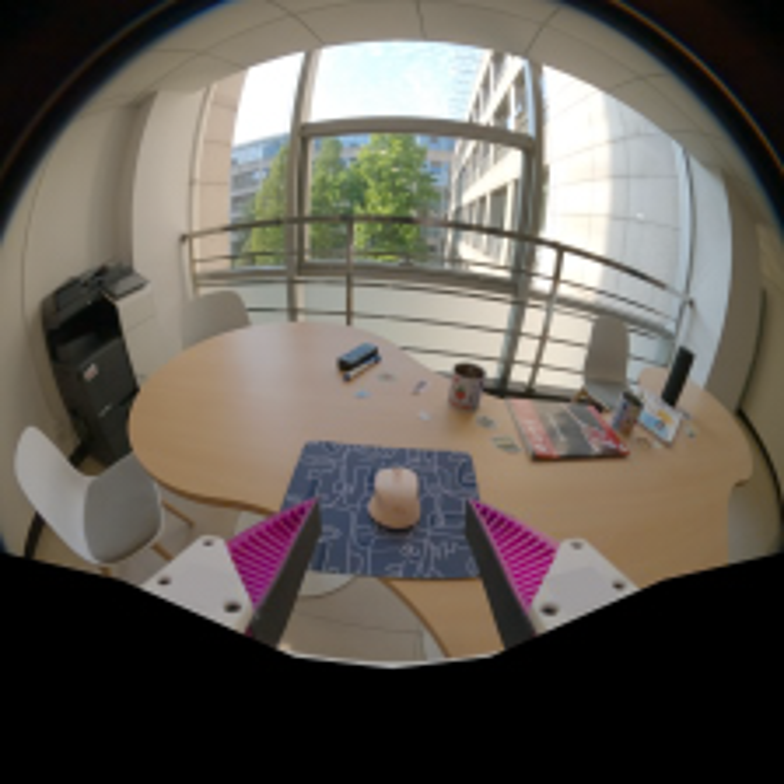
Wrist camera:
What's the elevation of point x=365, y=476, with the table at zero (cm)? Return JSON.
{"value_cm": 0.0}

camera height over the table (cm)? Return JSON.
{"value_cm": 38.1}

